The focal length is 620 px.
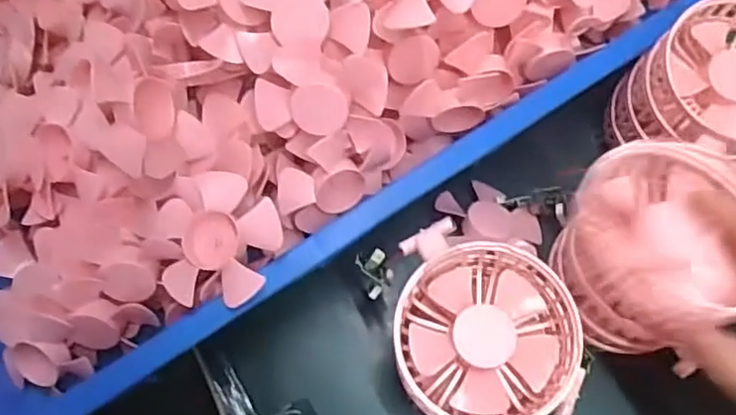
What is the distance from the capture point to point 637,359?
394mm

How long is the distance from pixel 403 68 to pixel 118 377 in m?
0.234

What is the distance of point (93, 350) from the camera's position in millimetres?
366

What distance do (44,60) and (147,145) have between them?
14.4 centimetres

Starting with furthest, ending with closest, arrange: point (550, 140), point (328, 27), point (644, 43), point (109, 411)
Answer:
point (109, 411) > point (550, 140) > point (644, 43) > point (328, 27)

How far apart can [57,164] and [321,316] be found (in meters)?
0.182

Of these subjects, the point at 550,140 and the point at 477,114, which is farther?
the point at 550,140

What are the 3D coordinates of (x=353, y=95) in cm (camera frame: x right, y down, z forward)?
(-0.8, -6.4, 35.8)

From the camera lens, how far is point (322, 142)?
0.342m

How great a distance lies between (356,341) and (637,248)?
0.594 feet

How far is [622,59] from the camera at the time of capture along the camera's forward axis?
1.263 feet

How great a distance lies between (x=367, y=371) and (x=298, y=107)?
172mm

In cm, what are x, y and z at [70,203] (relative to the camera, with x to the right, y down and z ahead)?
(-17.1, -0.3, 35.8)

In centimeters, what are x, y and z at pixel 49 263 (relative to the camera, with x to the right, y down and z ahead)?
(-18.1, 3.2, 35.3)

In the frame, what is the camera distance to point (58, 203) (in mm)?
354

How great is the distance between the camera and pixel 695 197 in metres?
0.298

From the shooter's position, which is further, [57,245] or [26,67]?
[26,67]

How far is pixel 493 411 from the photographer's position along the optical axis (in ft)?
1.022

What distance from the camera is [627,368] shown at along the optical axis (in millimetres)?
394

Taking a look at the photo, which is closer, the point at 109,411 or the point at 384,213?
the point at 384,213

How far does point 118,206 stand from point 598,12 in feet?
1.009

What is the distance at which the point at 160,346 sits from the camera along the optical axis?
333 millimetres

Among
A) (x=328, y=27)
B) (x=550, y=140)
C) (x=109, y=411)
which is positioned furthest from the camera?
(x=109, y=411)
